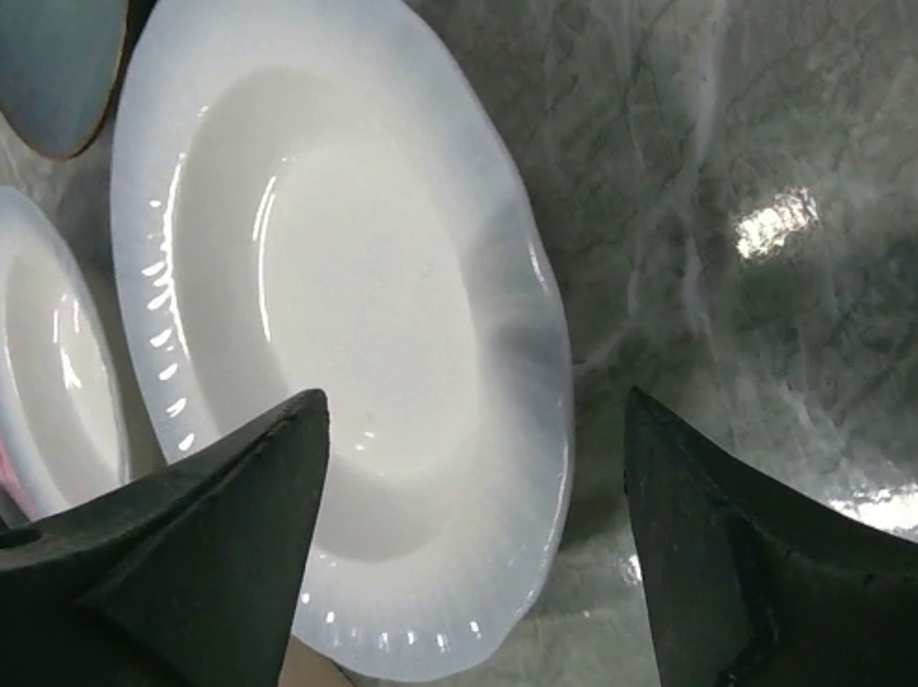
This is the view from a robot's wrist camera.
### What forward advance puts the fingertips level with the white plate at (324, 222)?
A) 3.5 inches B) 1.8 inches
A)

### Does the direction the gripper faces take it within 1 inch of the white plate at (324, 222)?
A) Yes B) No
B)

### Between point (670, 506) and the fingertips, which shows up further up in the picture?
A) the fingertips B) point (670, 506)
A)

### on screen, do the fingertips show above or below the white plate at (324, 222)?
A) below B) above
A)

